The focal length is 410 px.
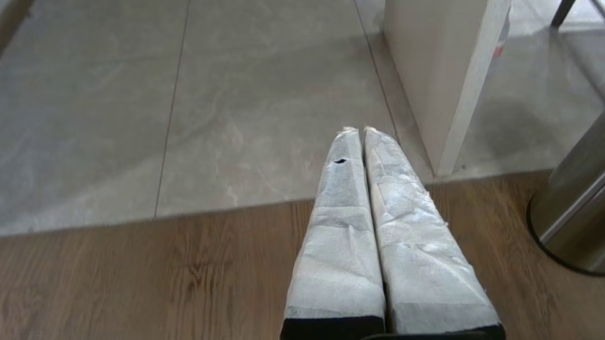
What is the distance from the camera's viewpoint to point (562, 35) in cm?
125.7

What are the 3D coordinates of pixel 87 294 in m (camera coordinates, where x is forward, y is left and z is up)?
(0.857, 0.440, -0.254)

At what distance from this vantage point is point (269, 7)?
1.468 metres

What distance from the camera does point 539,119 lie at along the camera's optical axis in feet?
3.460

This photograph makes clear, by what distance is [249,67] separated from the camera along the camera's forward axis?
4.165 feet

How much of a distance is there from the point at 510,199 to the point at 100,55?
50.93 inches

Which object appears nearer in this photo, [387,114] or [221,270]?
[221,270]

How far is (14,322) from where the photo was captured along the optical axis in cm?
83.4

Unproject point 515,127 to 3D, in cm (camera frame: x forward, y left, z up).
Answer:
(104.3, -56.4, 11.1)

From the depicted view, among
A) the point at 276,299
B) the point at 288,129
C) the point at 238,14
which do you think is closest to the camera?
the point at 276,299

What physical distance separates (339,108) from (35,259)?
803 mm

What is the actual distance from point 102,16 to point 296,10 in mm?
703

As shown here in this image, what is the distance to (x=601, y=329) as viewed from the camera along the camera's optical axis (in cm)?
73.6

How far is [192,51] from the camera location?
133.6 cm

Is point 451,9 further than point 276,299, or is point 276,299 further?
point 276,299

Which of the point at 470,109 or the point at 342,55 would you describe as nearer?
the point at 470,109

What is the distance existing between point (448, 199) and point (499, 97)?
39.2 centimetres

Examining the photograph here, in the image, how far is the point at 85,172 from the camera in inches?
41.36

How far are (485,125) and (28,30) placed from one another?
5.079ft

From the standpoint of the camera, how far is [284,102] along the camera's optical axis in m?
1.161

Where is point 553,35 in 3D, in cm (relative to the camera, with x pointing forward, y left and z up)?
(126.0, -81.5, 43.6)

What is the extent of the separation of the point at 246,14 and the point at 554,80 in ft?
3.379

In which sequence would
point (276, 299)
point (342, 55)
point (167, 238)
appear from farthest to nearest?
point (342, 55) → point (167, 238) → point (276, 299)
